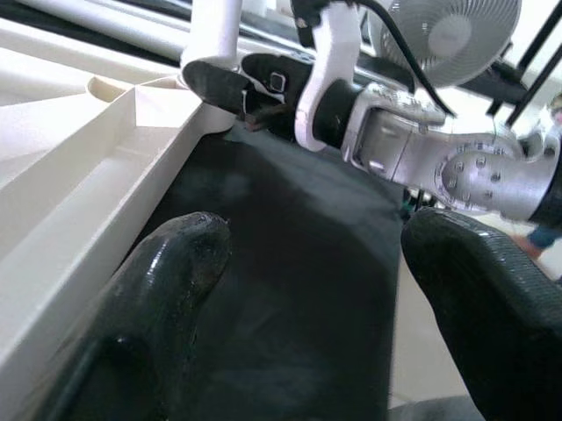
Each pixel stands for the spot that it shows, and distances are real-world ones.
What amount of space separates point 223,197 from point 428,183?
0.480ft

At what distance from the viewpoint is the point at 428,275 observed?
0.277 ft

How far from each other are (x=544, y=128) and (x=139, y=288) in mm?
228

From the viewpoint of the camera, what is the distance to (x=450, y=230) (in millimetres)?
80

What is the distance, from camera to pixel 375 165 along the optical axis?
0.760 feet

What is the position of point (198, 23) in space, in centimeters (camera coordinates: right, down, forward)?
(-6.0, -13.1, 24.7)

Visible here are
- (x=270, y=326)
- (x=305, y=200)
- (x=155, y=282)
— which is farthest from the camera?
(x=305, y=200)

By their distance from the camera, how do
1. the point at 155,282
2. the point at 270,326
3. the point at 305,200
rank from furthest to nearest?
1. the point at 305,200
2. the point at 270,326
3. the point at 155,282

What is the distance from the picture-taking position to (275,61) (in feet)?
0.768

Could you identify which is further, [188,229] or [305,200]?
[305,200]

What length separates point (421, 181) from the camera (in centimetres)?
22.4

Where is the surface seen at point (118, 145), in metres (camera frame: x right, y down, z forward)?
(-0.120, -0.047, 0.254)

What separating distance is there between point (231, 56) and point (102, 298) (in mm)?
229

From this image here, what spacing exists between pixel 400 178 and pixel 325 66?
84 millimetres

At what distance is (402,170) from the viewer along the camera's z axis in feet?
0.740

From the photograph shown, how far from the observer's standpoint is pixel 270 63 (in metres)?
0.236

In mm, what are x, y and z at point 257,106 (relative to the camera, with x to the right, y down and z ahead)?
(-19, -70, 240)

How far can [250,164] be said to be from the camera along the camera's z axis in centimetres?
32.2

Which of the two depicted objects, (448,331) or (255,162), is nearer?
(448,331)

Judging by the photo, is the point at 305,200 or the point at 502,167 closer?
the point at 502,167

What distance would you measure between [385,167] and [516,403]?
0.181 metres

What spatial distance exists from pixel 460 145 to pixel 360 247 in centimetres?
10.4

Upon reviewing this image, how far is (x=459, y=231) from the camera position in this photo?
0.257ft
